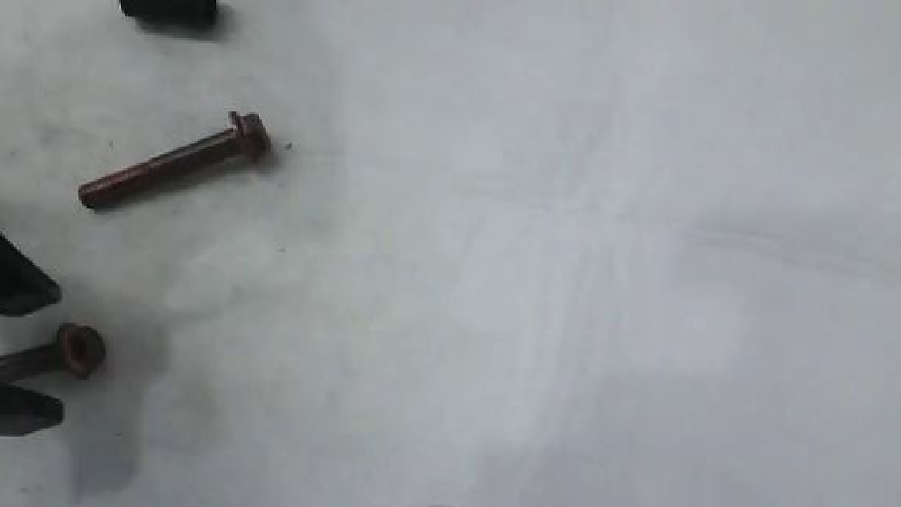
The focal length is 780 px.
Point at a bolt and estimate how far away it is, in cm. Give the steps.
Position in the image: (245, 138)
Edge pixels: (81, 186), (264, 130)
Size in the image = sqrt((264 - 81)**2 + (186 - 130)**2) = 191 px
Actual size ~ 7.4 cm
Distance from the camera = focal length * actual size / size in the image = 780 * 7.4 / 191 = 30.2 cm
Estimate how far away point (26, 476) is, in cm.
28.5
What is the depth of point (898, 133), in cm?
31.0
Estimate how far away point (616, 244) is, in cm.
30.2
